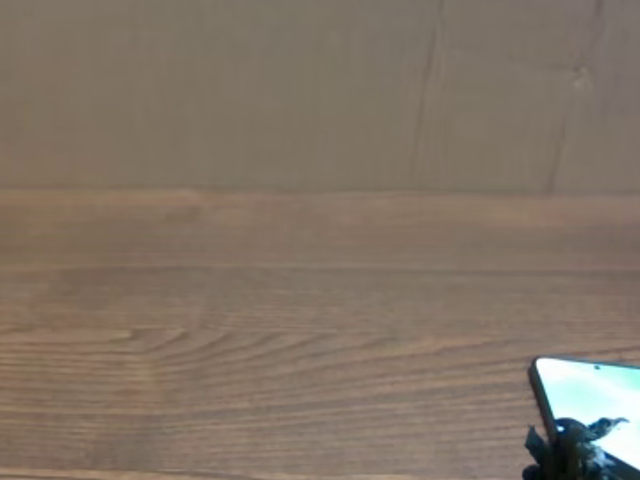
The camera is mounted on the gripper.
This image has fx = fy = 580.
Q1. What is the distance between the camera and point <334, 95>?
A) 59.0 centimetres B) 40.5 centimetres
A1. A

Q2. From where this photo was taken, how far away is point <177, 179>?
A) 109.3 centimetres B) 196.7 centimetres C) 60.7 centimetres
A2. C

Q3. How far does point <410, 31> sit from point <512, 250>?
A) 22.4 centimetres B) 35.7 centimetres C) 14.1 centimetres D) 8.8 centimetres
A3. A

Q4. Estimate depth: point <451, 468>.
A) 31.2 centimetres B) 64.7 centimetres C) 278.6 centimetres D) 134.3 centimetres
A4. A

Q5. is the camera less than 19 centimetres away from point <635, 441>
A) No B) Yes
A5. A

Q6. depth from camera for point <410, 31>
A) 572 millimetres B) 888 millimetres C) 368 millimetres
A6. A

